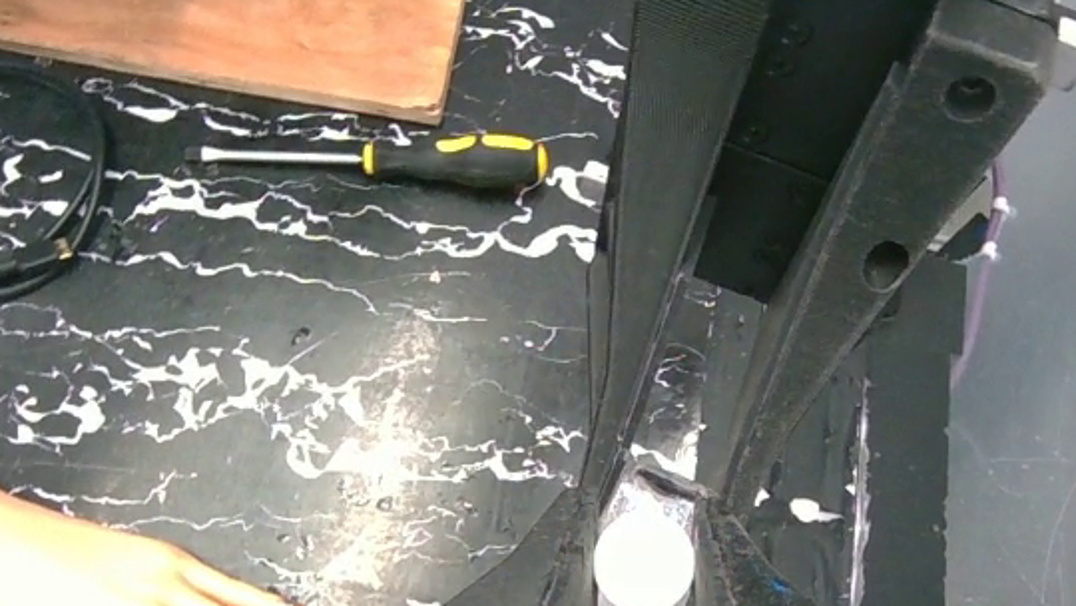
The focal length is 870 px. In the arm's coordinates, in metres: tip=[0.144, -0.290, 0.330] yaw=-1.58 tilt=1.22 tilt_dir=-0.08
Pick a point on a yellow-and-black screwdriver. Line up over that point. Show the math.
Yellow-and-black screwdriver: pixel (493, 162)
Where the gripper would land: (642, 507)
Gap right in the image ≈ -0.035 m
Gap up in the image ≈ 0.260 m
Image right, in the arm's axes = (cos(yaw), sin(yaw)) = (cos(-1.58), sin(-1.58)) = (-0.009, -1.000)
Image up, in the arm's axes = (-sin(yaw), cos(yaw)) = (1.000, -0.009)
Move = gap right × image right + gap up × image up = -0.035 × (-0.009, -1.000) + 0.260 × (1.000, -0.009) = (0.260, 0.033) m
New position = tip + move = (0.144, -0.290) + (0.260, 0.033) = (0.404, -0.257) m
Distance to move = √(0.260² + 0.033²) = 0.262 m
Already lined up (within 0.02 m)? 0.262 ≥ 0.02, so no
